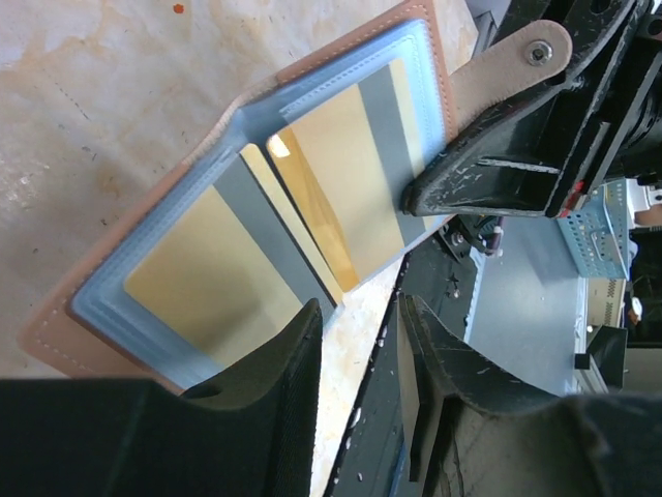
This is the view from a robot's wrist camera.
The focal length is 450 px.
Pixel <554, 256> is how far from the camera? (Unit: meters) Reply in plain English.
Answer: Relative to the camera, pixel <554, 256> sits at a depth of 0.726m.
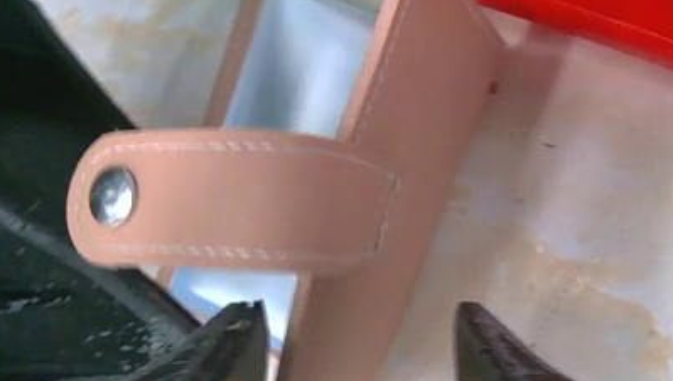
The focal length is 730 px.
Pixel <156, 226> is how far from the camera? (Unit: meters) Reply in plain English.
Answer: Relative to the camera, pixel <156, 226> sits at a depth of 0.110m.
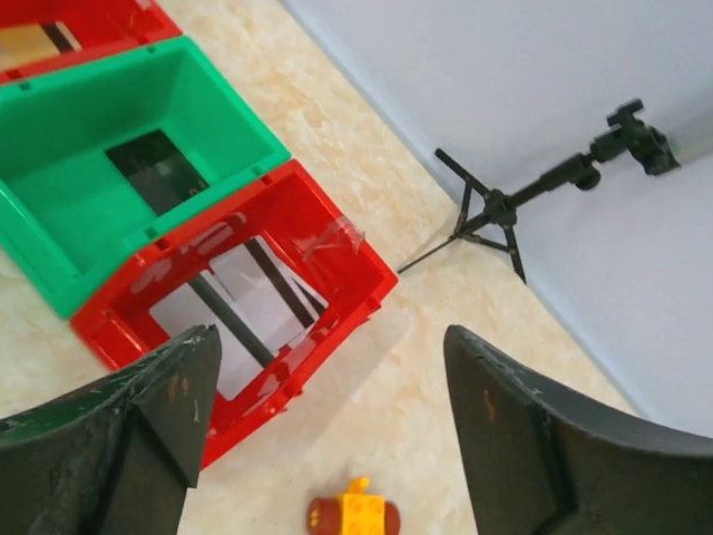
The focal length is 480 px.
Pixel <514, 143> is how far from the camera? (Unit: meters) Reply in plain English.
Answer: Relative to the camera, pixel <514, 143> sits at a depth of 0.506m.
